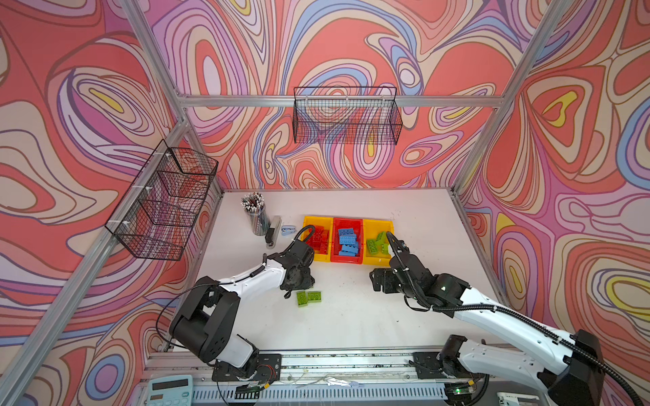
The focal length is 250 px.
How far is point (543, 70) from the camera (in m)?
0.786
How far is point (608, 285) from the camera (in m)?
0.594
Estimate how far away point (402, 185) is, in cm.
128.1
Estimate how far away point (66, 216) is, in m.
0.535
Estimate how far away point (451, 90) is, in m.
0.934
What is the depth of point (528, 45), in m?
0.806
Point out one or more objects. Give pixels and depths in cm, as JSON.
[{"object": "blue brick under green", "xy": [351, 241], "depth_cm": 99.8}, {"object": "green brick square", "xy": [312, 296], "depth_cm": 87.6}, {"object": "blue brick", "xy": [349, 249], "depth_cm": 97.7}, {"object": "blue brick", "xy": [345, 234], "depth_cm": 104.6}, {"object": "red middle bin", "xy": [339, 223], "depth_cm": 106.6}, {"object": "cup of pencils", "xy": [254, 203], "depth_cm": 95.1}]
